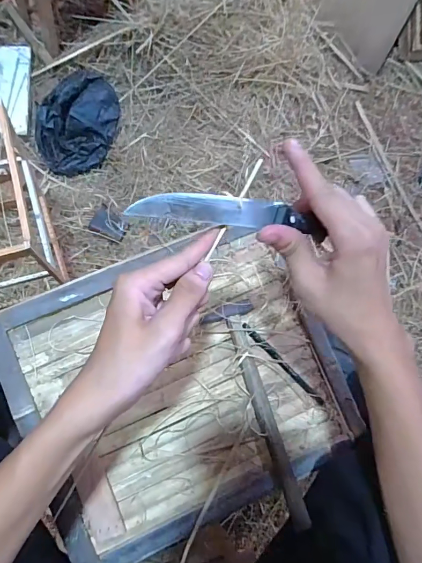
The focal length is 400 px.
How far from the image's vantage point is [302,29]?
102.1 cm

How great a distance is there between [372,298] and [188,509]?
0.324 m

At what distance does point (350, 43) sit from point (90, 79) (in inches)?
25.19

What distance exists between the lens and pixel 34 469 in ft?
0.752

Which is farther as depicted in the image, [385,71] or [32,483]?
[385,71]

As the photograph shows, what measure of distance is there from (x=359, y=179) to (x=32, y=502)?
1015 mm

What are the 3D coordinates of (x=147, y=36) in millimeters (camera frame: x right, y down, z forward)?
(-160, -549, 969)

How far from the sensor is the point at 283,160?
39.40 inches

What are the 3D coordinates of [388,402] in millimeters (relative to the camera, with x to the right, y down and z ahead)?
(133, 98, 319)

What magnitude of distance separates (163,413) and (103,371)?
0.247 meters

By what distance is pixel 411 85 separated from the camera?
3.782 feet

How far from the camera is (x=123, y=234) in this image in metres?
0.908

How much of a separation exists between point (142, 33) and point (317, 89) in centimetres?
44.3

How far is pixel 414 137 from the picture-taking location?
3.674 ft

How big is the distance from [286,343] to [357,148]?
720mm

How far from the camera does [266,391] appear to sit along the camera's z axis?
0.503 m

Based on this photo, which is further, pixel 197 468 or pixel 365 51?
pixel 365 51

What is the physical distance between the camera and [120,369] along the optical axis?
0.249m

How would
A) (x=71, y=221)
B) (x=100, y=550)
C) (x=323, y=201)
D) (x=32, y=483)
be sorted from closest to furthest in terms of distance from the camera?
(x=32, y=483) → (x=323, y=201) → (x=100, y=550) → (x=71, y=221)

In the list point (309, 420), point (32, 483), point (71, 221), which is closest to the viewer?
point (32, 483)

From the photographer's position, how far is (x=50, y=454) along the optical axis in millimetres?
233

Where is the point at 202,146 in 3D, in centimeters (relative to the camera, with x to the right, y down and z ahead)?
(-3.2, -30.5, 98.3)
